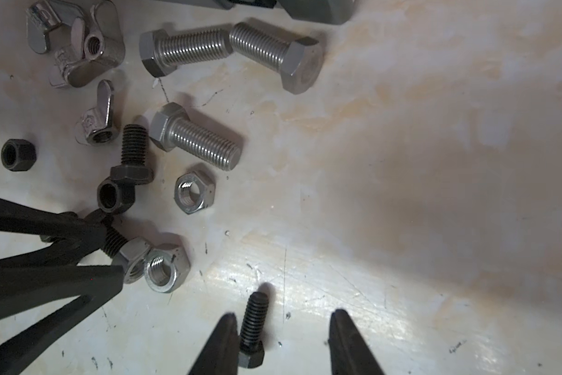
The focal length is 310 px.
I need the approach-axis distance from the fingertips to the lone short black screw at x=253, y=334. 4.7cm
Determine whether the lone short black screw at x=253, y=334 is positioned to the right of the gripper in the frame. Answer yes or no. no
